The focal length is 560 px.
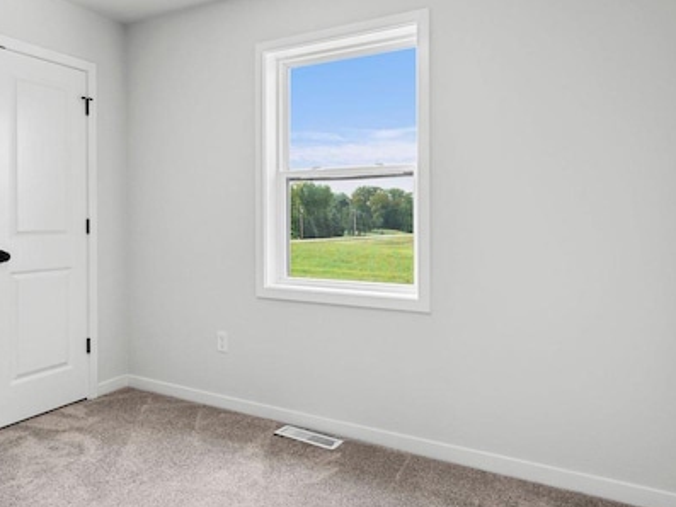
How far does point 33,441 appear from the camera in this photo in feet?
9.35

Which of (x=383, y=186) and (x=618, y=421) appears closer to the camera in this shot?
(x=618, y=421)

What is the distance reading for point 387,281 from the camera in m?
3.11

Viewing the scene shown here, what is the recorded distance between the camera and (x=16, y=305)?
3.05 metres

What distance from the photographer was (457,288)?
9.10 ft

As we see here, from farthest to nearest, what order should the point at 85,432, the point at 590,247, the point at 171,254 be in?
1. the point at 171,254
2. the point at 85,432
3. the point at 590,247

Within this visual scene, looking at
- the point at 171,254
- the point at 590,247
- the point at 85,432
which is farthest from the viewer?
the point at 171,254

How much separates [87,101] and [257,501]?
260 cm

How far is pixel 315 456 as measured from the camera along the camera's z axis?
2.82m

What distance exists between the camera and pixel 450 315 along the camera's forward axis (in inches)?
110

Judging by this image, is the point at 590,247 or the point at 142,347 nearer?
the point at 590,247

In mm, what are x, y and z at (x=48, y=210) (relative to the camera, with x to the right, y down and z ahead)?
(-1757, -261, 3196)

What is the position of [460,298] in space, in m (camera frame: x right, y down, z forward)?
(0.57, 0.21, 2.77)

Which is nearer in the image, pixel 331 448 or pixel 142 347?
pixel 331 448

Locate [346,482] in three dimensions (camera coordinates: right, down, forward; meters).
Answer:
(0.03, 1.01, 2.57)

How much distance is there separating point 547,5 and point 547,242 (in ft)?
3.41

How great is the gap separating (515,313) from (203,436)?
67.6 inches

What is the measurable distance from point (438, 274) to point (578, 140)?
861mm

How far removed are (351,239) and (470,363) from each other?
917 millimetres

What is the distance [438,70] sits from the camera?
2729mm

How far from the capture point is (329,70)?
10.5ft

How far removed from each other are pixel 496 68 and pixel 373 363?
5.17 feet

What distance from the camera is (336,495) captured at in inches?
96.0
